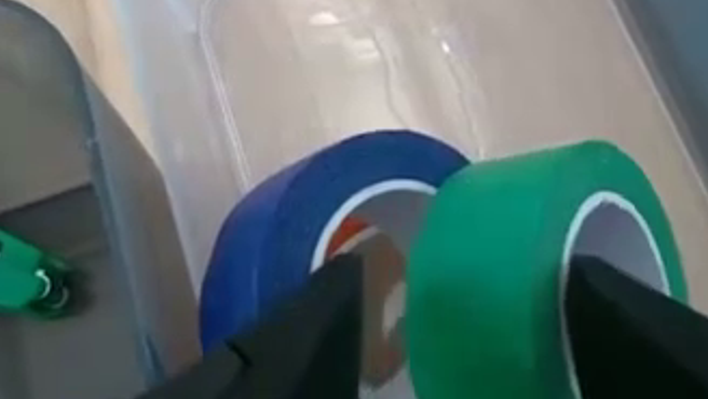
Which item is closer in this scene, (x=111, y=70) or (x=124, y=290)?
(x=124, y=290)

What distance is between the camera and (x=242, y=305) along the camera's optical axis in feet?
0.373

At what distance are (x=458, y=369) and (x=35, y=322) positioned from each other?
13.1cm

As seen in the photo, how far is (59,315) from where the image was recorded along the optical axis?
19.3 centimetres

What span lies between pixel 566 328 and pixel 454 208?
0.087 feet

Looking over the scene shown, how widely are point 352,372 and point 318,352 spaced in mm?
21

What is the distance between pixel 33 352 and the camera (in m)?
0.191

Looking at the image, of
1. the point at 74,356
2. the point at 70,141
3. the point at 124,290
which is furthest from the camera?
the point at 74,356

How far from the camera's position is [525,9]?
20.5 centimetres

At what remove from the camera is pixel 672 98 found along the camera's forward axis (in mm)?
193

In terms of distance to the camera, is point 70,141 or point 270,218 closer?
point 270,218

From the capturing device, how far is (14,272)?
0.178m

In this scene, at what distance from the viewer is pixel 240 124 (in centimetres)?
20.4

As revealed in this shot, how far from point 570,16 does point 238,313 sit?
0.465 ft

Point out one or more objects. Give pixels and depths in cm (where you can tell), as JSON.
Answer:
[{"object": "green tape roll", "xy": [523, 322], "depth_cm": 10.0}, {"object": "clear shallow tray", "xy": [368, 22]}, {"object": "blue tape roll", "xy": [292, 270]}]

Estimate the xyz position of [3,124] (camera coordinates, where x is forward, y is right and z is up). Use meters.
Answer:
(0.155, -0.075, 0.016)

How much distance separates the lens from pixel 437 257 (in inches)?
4.43

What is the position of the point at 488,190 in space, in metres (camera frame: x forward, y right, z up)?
(0.114, 0.022, 0.001)
